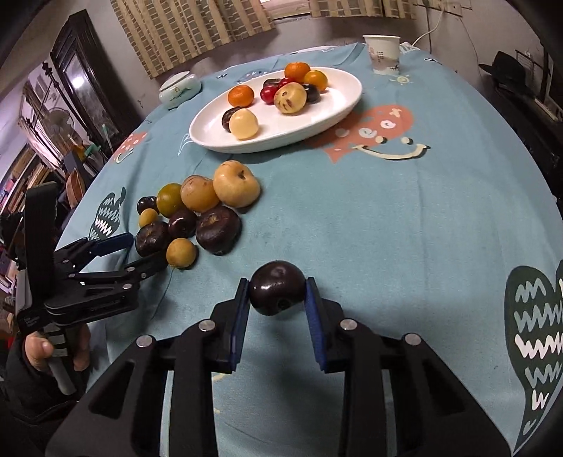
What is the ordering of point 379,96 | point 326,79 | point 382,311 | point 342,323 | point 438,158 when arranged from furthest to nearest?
point 326,79
point 379,96
point 438,158
point 382,311
point 342,323

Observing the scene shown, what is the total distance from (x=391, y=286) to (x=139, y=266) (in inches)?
7.79

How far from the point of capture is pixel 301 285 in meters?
0.111

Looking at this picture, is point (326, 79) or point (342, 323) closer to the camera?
point (342, 323)

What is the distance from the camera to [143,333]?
0.499ft

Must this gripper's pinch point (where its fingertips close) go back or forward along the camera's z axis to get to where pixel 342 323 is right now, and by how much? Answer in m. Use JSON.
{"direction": "back", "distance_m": 0.053}

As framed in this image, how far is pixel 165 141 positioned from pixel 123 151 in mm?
216

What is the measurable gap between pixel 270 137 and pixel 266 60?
511mm

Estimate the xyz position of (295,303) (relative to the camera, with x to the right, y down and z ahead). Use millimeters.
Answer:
(9, 40, 111)

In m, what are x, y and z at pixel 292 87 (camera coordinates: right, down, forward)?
(0.018, -0.189, 0.241)

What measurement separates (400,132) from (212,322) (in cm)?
24.8

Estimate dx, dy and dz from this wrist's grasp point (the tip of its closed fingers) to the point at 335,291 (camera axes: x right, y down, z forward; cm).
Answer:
(3.6, 0.3, 0.4)

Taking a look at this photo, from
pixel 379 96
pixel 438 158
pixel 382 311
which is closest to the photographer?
pixel 382 311

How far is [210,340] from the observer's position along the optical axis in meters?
0.070

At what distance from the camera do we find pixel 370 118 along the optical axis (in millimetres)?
223

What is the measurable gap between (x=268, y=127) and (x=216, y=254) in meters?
0.183

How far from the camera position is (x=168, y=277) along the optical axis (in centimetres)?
18.0

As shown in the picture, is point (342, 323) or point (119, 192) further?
point (119, 192)

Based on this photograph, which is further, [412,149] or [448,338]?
[412,149]

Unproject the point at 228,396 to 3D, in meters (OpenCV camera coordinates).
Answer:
(-0.033, 0.110, 0.109)

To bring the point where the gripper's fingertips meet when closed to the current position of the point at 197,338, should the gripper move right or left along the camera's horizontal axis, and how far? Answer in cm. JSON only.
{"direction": "left", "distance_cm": 3.0}

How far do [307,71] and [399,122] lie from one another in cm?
18.2

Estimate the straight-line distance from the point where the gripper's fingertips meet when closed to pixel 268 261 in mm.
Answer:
36

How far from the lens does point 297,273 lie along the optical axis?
0.114m

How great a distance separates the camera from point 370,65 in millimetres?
334

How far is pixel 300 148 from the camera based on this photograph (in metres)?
0.215

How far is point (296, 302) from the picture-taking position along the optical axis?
11.0cm
